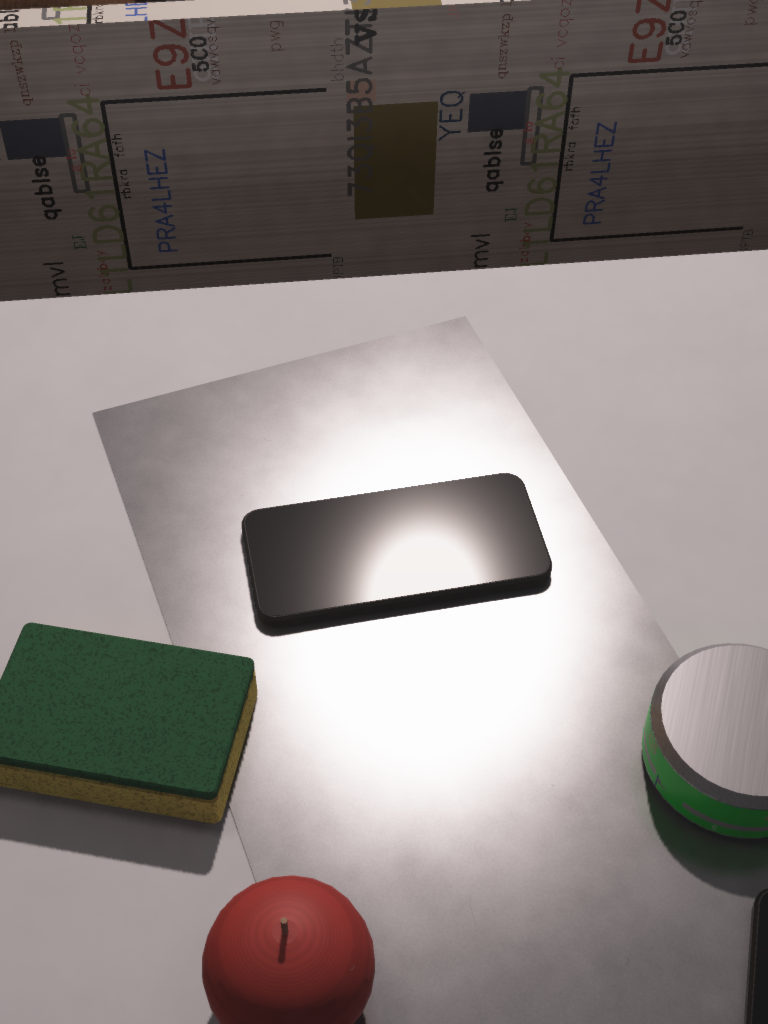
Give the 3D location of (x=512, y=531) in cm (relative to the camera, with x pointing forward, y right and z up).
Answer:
(71.4, 6.6, -1.0)

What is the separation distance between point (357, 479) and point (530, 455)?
0.096 meters

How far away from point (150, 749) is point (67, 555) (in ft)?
0.481

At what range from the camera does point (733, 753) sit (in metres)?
0.601

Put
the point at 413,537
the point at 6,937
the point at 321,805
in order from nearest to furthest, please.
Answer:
1. the point at 6,937
2. the point at 321,805
3. the point at 413,537

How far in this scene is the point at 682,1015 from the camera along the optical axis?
1.847ft

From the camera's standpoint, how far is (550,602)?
69.6 centimetres

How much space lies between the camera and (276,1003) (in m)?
0.511

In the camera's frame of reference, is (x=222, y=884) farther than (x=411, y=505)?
No

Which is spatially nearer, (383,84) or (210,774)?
(210,774)

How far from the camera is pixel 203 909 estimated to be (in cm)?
59.1

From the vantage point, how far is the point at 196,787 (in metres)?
0.596

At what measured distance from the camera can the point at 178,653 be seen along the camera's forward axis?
640 millimetres

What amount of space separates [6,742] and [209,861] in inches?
4.05

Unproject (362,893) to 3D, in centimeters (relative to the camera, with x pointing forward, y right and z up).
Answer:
(59.6, -0.9, -16.3)

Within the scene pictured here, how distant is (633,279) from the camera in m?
0.855

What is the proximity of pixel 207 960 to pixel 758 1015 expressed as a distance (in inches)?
8.65
